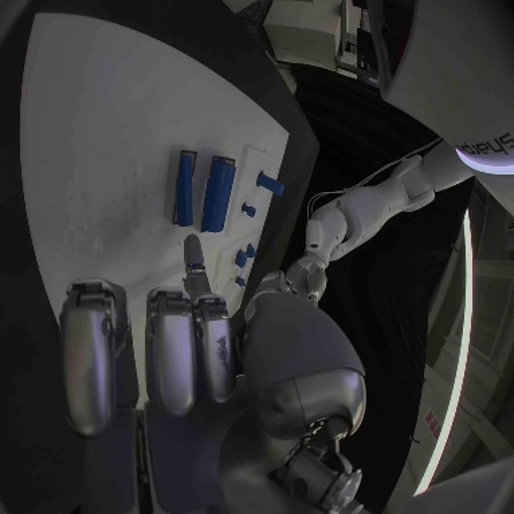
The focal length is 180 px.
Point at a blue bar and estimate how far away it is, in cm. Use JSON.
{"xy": [223, 169], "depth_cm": 16.7}
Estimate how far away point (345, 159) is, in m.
1.065
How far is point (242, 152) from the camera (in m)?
0.221
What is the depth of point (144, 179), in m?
0.127
